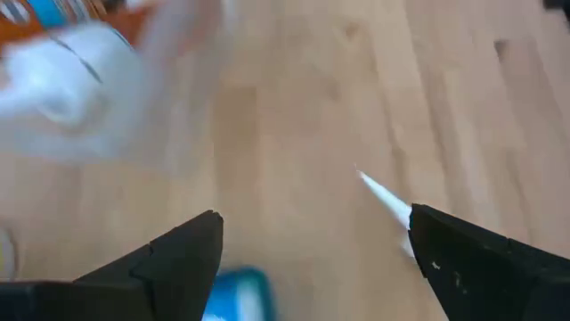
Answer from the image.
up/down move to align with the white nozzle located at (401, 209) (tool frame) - 8.8cm down
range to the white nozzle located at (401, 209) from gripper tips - 21.3cm
